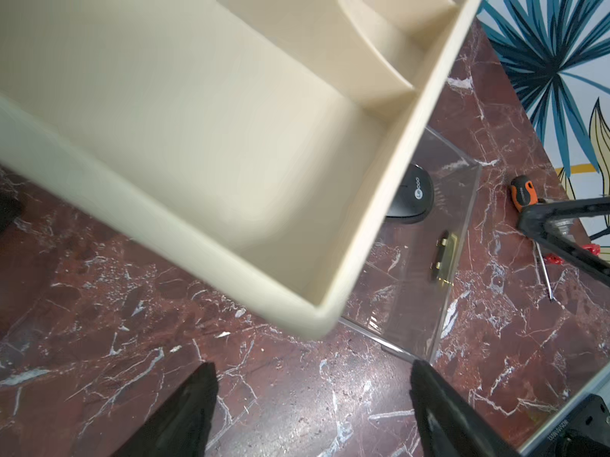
Left or right: which way must the jaws travel to line up with the beige organizer @ column 226, row 124?
A) left B) right
Answer:
A)
In the image, to point at the beige organizer @ column 226, row 124, up or down for the end effector?
A) up B) down
Answer:
A)
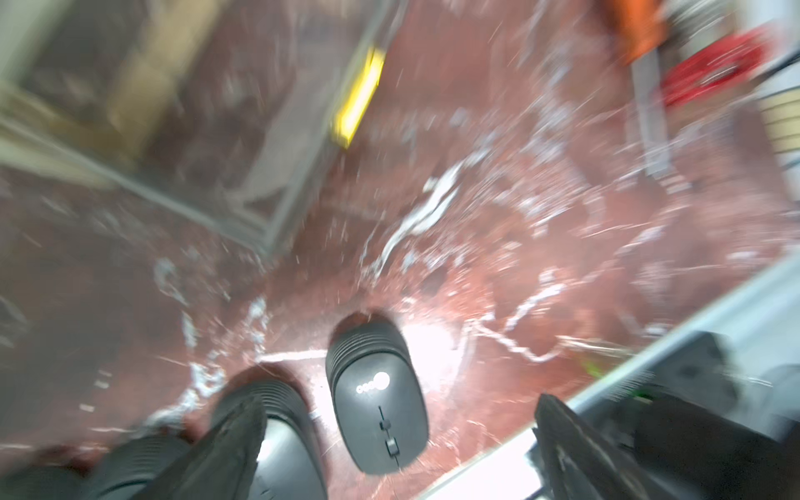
Left or right: which way must the jaws travel to line up with the mouse @ column 376, row 393?
A) left B) right
Answer:
A)
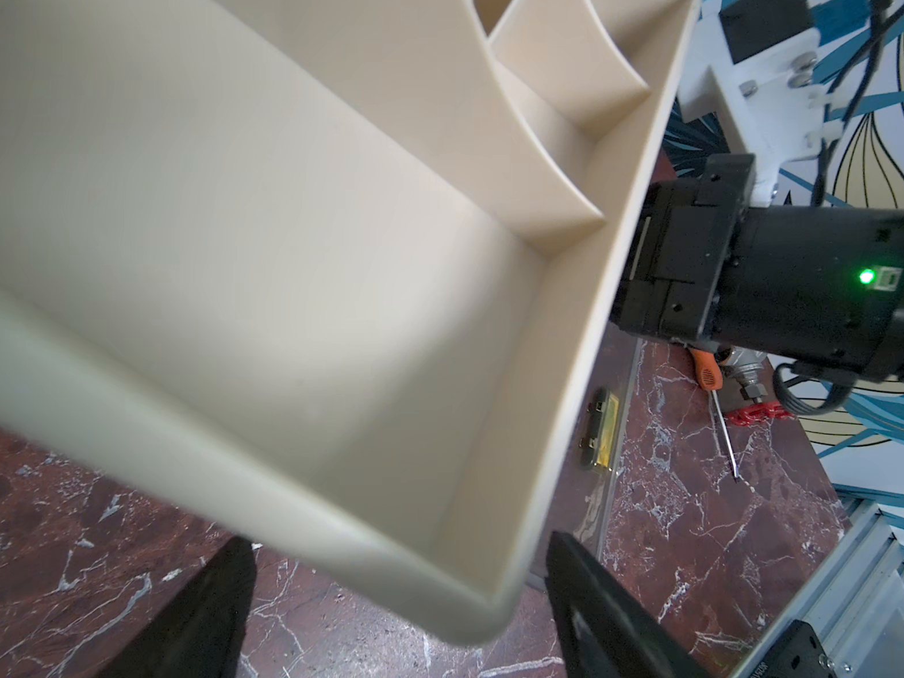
Left or right: which way must the jaws travel to line up with the beige organizer @ column 241, row 231?
A) left B) right
Answer:
A)
